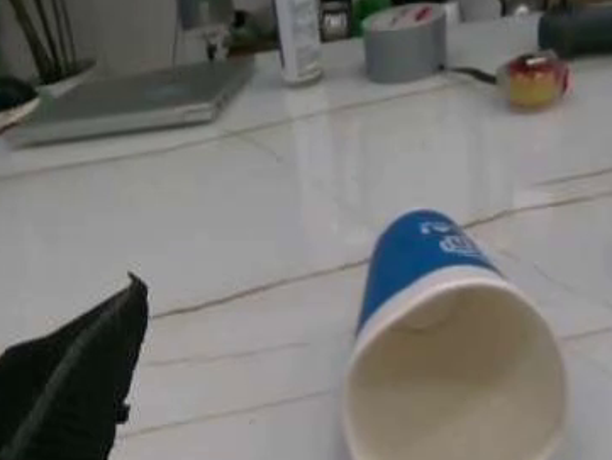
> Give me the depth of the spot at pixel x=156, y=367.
13.8 inches
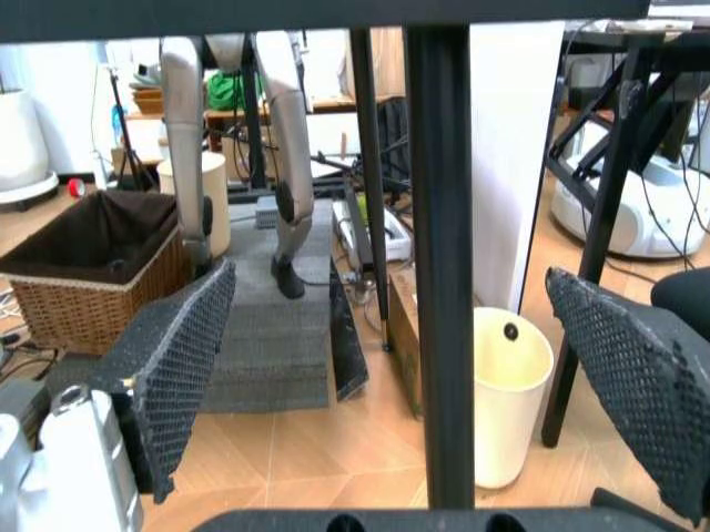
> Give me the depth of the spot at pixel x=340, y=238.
68.4 inches
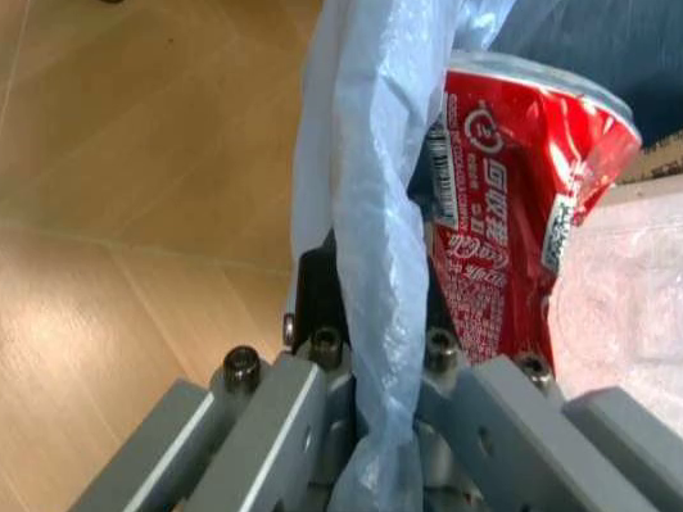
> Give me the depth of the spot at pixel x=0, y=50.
28.6 inches
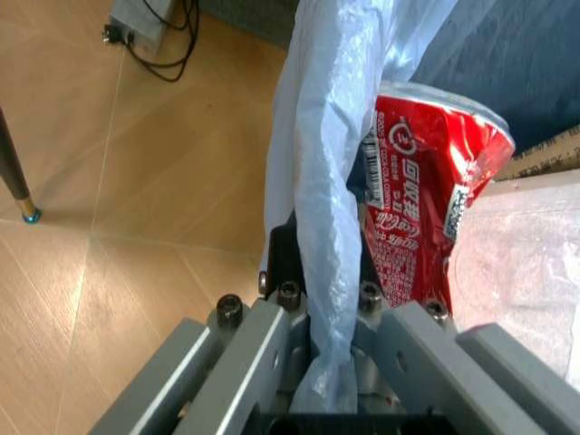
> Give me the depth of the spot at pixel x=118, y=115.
32.0 inches
